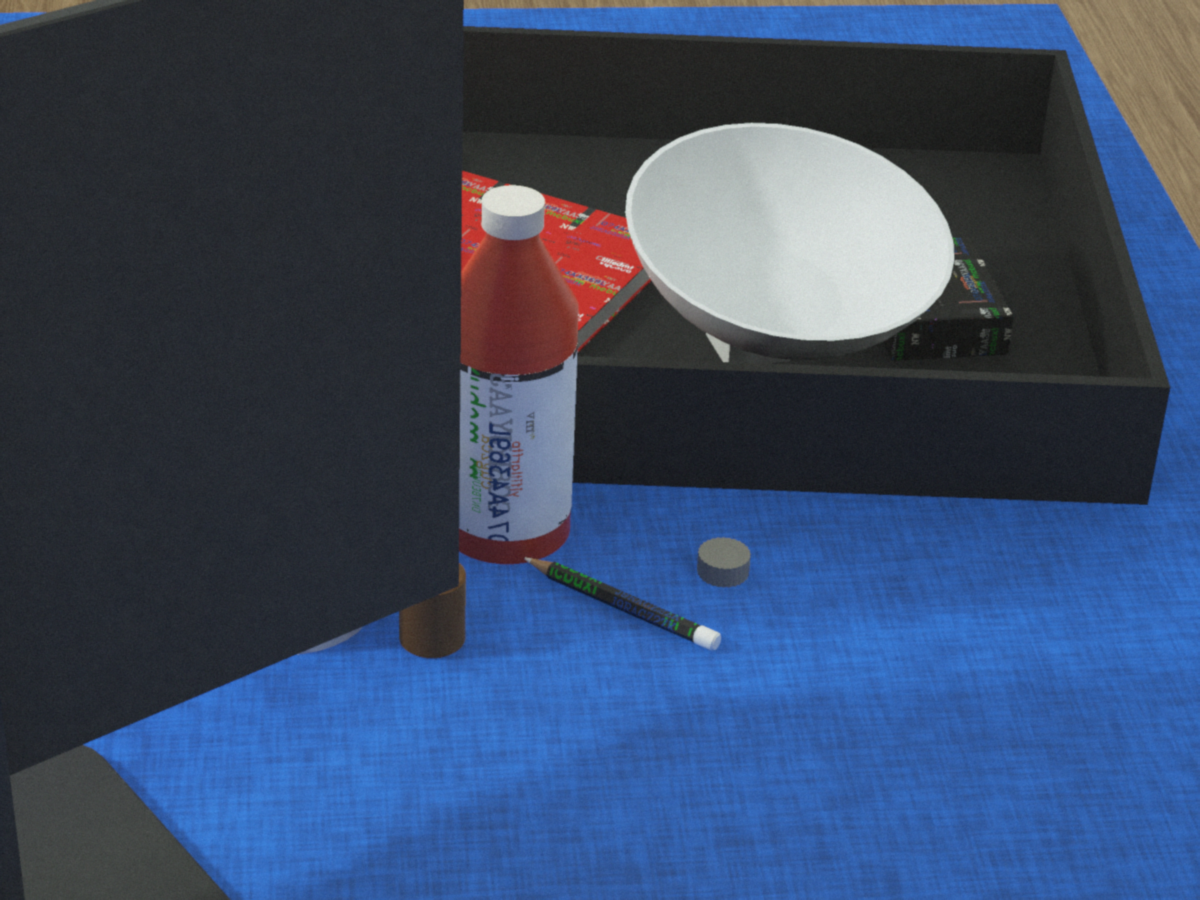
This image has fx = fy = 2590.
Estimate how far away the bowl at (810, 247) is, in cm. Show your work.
Physical span ~ 18.1 cm
Opposite edges: (627, 202), (947, 282)
Span in pixels = sqrt((947 - 627)**2 + (282 - 202)**2) = 330 px
Distance from the camera = focal length * physical span / span in pixels = 2590 * 18.1 / 330 = 142.1 cm
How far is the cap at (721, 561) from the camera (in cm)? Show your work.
Physical span ~ 2.6 cm
Opposite edges: (698, 559), (749, 565)
Span in pixels = sqrt((749 - 698)**2 + (565 - 559)**2) = 51 px
Distance from the camera = focal length * physical span / span in pixels = 2590 * 2.6 / 51 = 132.0 cm
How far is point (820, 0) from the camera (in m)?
3.816
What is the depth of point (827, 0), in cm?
381.7
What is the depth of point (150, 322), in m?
0.990
